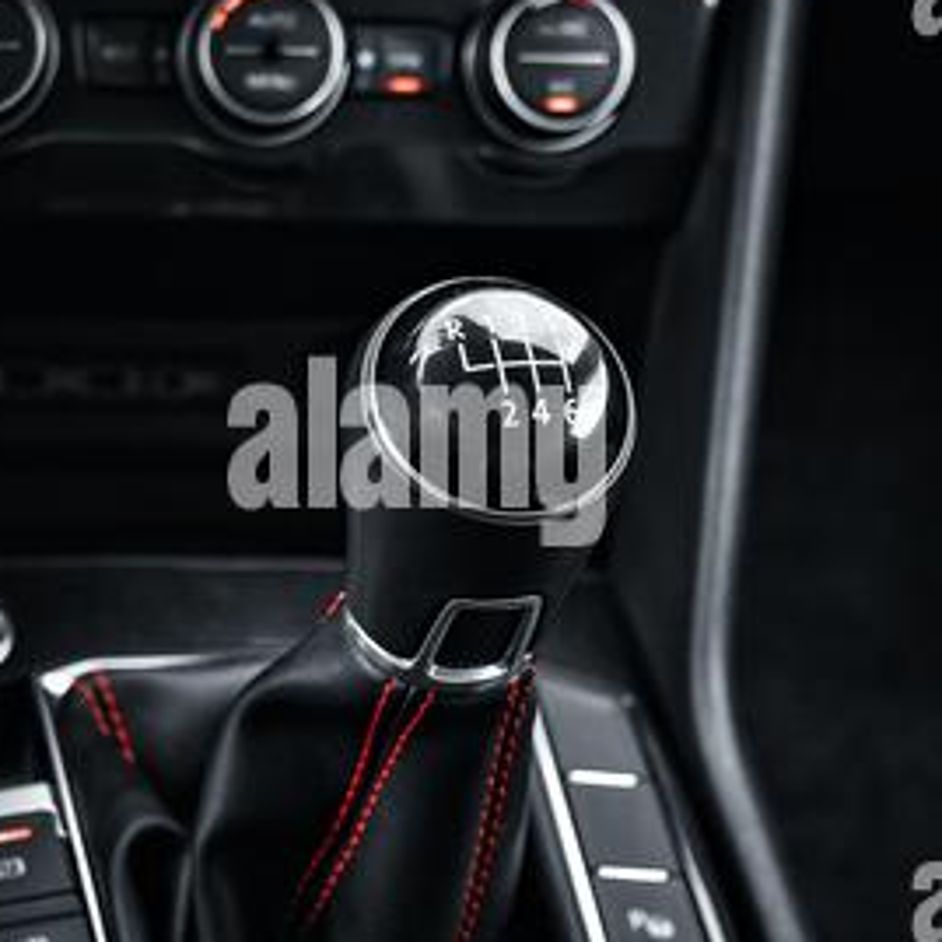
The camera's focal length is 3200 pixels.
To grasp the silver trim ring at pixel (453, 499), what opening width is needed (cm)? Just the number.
4.9
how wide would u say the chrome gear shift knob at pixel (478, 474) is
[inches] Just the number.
1.8
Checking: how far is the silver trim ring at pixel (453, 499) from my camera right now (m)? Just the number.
0.553
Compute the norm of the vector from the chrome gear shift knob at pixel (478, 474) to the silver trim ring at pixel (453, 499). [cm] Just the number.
0.6
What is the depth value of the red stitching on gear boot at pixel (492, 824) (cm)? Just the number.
62.2
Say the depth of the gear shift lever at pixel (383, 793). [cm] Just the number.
60.6
